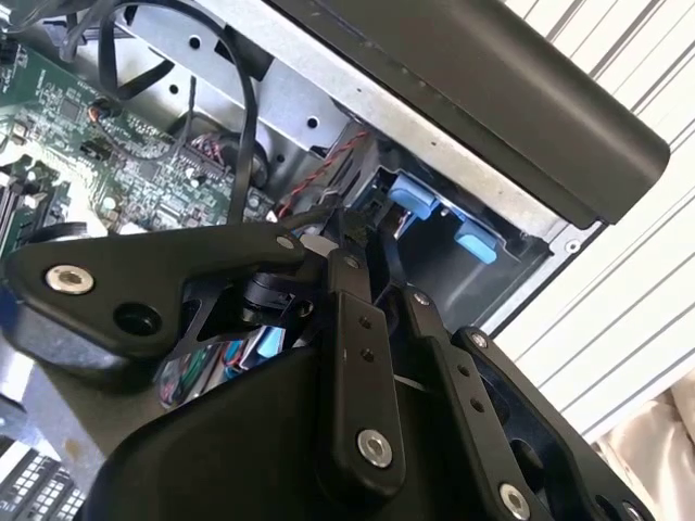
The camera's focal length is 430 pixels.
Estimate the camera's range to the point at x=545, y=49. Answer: 0.125 meters
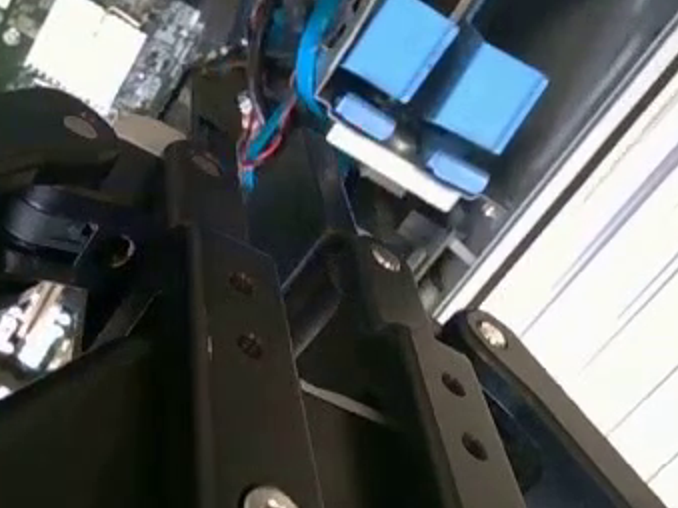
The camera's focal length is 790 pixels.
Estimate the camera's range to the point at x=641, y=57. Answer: 0.223 meters
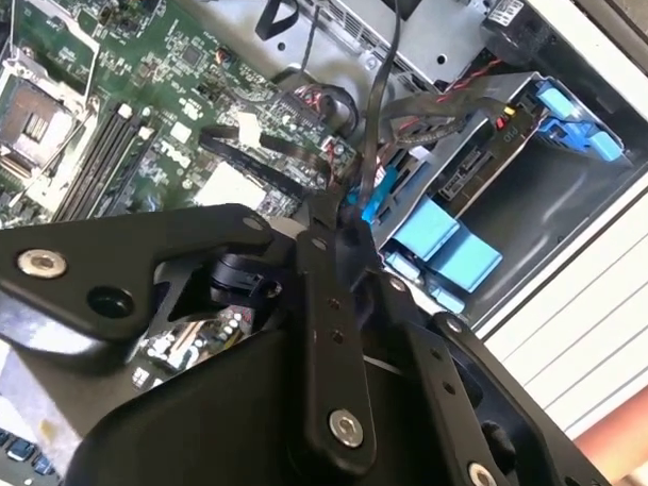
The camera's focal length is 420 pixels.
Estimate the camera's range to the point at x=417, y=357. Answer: 0.088 meters
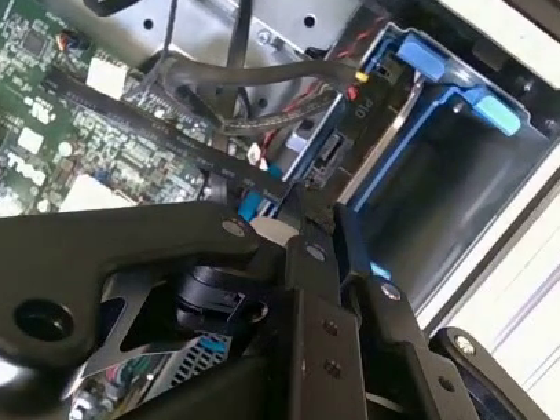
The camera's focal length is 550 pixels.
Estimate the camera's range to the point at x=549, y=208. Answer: 0.344 meters
